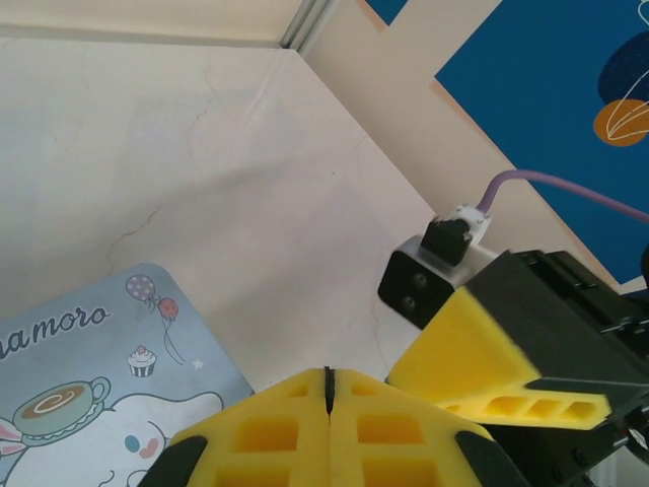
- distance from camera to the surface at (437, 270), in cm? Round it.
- 21 cm
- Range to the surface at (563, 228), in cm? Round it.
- 60 cm
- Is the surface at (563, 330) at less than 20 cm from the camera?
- yes
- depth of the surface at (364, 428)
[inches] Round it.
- 3 in
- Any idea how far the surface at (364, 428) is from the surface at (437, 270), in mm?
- 148 mm
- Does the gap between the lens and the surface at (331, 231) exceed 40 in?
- no
